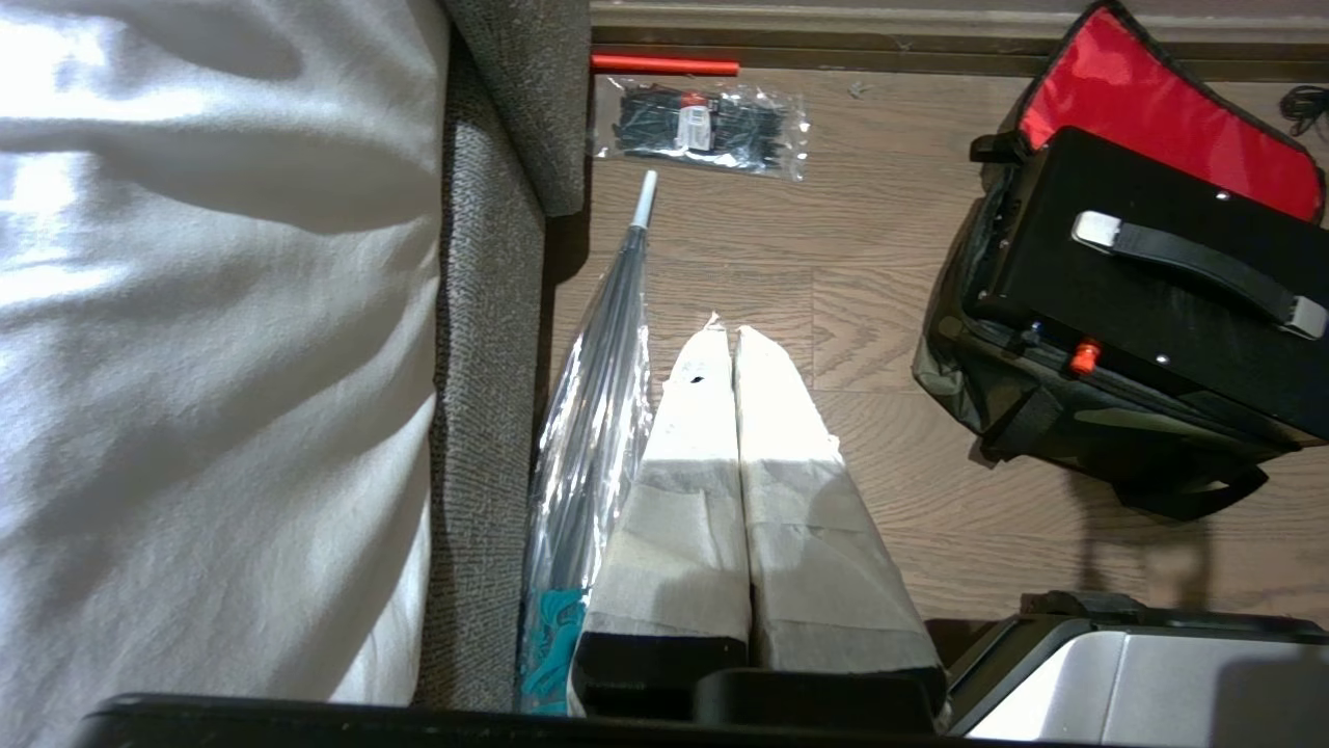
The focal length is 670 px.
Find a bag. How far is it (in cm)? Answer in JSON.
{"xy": [1048, 415], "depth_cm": 56.6}
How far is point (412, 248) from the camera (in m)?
0.318
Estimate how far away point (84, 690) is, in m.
0.151
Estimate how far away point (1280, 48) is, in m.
0.691
